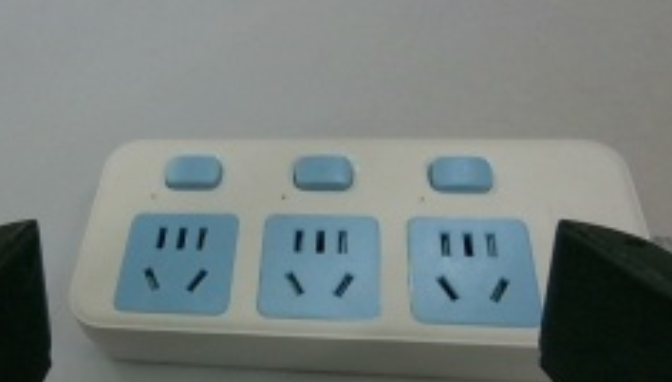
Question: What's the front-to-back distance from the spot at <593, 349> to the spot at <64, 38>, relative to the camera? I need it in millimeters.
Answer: That's about 193 mm.

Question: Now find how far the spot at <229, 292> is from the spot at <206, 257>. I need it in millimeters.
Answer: 14 mm or so.

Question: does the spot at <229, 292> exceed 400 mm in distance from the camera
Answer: no

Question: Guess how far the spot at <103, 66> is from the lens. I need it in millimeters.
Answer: I'd estimate 274 mm.

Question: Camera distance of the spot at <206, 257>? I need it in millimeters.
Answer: 182 mm, roughly.

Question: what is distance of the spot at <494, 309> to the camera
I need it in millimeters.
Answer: That's 175 mm.

